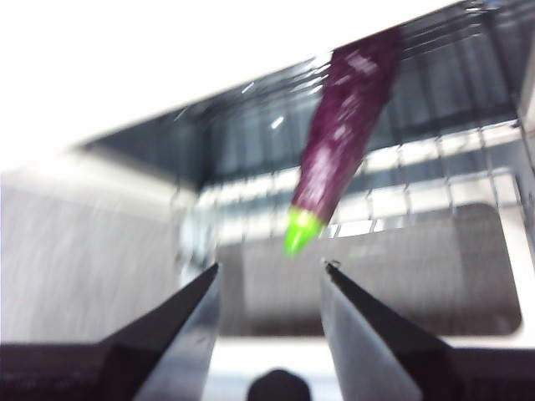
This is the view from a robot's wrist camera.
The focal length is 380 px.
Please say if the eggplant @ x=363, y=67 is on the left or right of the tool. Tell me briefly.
Easy: right.
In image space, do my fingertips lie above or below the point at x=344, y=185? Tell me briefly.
The fingertips appear below the point at x=344, y=185 in the shot.
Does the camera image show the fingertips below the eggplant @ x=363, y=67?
Yes.
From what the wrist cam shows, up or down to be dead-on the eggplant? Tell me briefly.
Up, in the camera frame.
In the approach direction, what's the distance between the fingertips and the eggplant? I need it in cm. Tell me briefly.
10.4 cm more.
